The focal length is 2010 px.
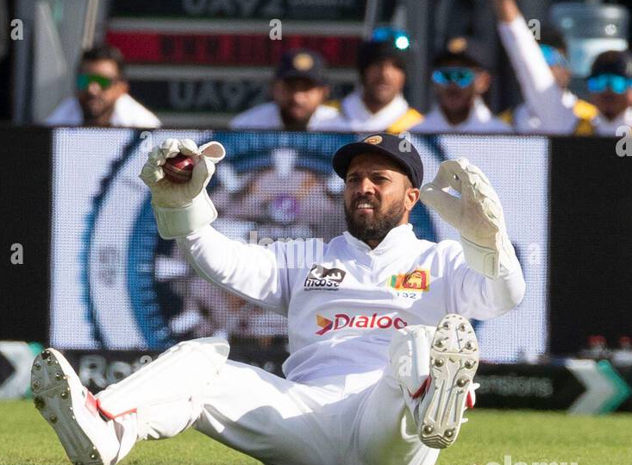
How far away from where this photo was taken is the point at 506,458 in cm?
812

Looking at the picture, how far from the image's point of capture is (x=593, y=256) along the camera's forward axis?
1124 cm

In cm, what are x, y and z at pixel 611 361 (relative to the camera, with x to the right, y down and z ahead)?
(167, 72, 1135)

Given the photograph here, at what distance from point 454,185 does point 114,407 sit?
1363mm

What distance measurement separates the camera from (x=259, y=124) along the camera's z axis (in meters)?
11.8

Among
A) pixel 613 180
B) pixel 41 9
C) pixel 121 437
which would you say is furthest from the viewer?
pixel 41 9

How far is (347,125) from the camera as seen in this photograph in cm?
1183

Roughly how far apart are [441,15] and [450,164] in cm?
997

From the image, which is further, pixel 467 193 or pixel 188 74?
pixel 188 74

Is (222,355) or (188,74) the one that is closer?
(222,355)

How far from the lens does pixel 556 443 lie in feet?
30.1

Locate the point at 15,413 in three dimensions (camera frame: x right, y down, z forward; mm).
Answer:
(-1539, 928, 10268)

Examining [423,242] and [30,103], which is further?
[30,103]

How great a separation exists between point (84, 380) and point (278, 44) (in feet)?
17.8

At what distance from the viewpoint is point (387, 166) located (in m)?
7.15

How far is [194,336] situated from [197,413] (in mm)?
4503

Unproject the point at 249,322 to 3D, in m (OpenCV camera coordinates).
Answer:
(-0.37, 0.50, 11.18)

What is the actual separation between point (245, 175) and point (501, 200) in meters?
1.41

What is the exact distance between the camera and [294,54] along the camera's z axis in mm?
11976

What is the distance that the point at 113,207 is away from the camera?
11115mm

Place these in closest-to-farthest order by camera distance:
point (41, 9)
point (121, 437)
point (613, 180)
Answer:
point (121, 437) → point (613, 180) → point (41, 9)

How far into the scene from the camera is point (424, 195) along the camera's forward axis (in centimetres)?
677

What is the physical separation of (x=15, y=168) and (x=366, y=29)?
4990 mm
